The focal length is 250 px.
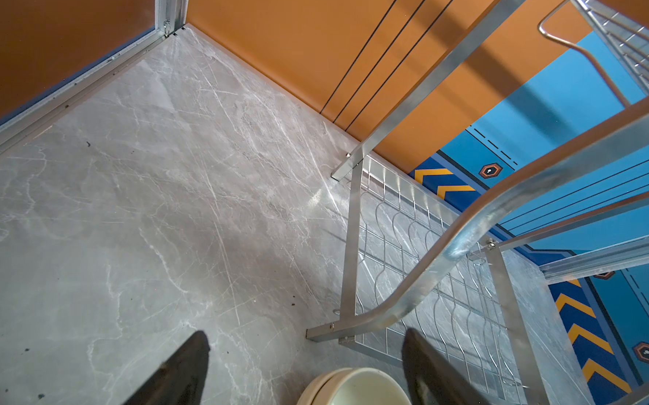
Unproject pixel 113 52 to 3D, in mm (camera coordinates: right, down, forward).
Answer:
(-330, -220, 362)

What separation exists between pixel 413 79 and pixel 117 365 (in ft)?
1.907

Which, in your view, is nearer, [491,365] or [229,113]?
[229,113]

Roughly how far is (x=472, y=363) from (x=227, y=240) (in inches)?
17.71

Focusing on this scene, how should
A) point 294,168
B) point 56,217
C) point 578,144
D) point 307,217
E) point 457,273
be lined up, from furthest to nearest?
point 457,273 > point 294,168 > point 307,217 > point 56,217 > point 578,144

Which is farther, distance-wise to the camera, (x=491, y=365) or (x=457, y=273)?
(x=457, y=273)

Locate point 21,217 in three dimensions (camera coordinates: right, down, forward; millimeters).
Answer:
(-276, 13, 203)

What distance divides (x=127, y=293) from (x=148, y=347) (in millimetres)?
51

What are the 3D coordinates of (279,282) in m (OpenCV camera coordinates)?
(-0.060, 0.096, 0.312)

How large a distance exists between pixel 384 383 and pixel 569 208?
0.726m

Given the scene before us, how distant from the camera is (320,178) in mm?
446

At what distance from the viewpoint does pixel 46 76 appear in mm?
277

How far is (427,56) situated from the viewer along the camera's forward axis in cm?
46.5

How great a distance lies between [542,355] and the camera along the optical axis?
566mm

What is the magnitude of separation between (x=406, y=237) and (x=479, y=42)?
318 mm

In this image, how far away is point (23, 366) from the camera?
169mm

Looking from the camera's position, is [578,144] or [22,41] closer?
[578,144]

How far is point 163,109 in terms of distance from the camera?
1.093 ft

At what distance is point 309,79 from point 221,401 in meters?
0.521

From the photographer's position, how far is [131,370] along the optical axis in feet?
0.658

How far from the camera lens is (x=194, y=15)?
0.463 meters

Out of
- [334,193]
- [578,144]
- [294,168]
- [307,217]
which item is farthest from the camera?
[334,193]

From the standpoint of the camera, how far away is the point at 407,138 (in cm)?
58.7
